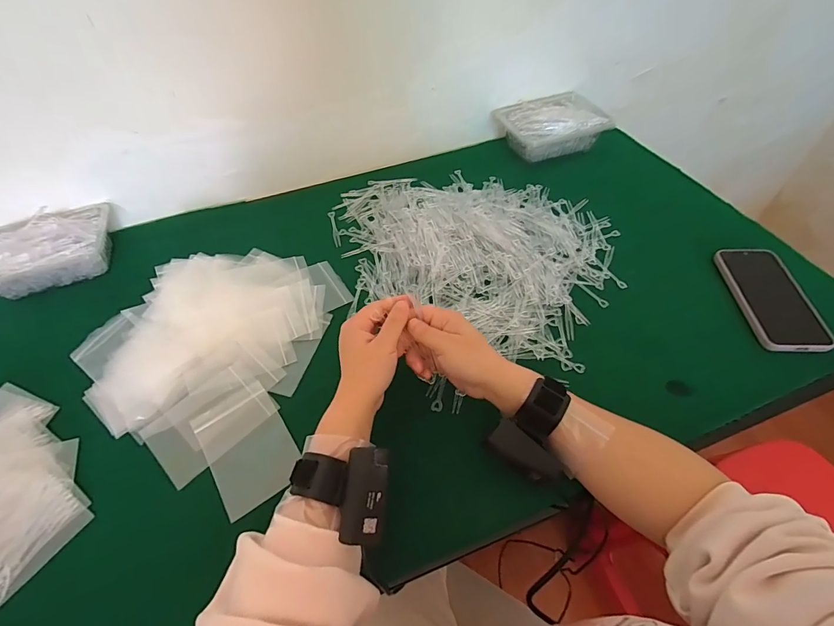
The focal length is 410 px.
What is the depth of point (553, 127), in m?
0.717
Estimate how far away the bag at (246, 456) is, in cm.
43.1
